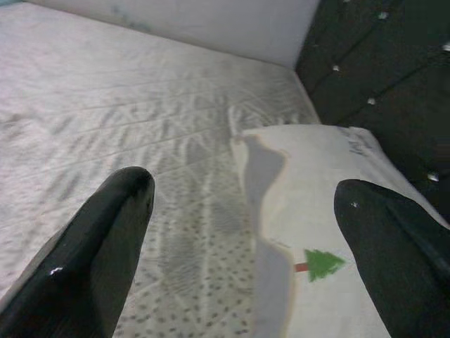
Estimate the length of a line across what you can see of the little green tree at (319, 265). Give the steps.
Real span ≈ 4.2 cm
Endpoints: (310, 282), (326, 252)
Span in the image = √((326 - 310)² + (282 - 252)²) = 34 px
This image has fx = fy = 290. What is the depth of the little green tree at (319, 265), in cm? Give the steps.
Depth = focal length × real span / span in the image = 290 × 4.2 / 34 = 35.8 cm
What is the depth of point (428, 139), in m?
0.528
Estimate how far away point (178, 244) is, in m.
0.479
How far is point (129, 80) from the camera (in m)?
0.864
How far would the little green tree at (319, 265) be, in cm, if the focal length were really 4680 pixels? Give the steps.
Depth = focal length × real span / span in the image = 4680 × 4.2 / 34 = 578.1 cm
